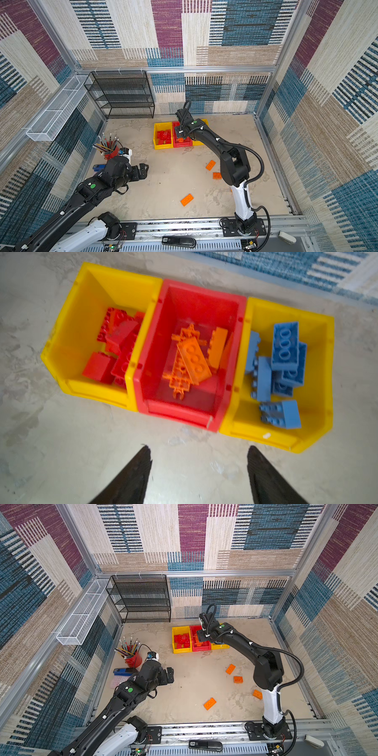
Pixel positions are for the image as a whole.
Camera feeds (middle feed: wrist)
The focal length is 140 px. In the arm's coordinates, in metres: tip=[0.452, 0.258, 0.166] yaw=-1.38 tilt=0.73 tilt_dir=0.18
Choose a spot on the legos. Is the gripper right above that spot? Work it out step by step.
Legos: pixel (194, 361)
Spot straight below the gripper: (198, 434)
Error right in the image ≈ -0.008 m
Error up in the image ≈ 0.104 m
Image right, in the arm's axes = (cos(yaw), sin(yaw)) = (cos(-1.38), sin(-1.38)) = (0.190, -0.982)
Image up, in the arm's axes = (-sin(yaw), cos(yaw)) = (0.982, 0.190)
Move = error right * image right + error up * image up = -0.008 * (0.190, -0.982) + 0.104 * (0.982, 0.190) = (0.101, 0.028) m
New position = tip + move = (0.452, 0.258) + (0.101, 0.028) = (0.553, 0.286) m
Distance to move = sqrt(0.101^2 + 0.028^2) = 0.105 m
Lined up (within 0.02 m)? 0.105 >= 0.02, so no
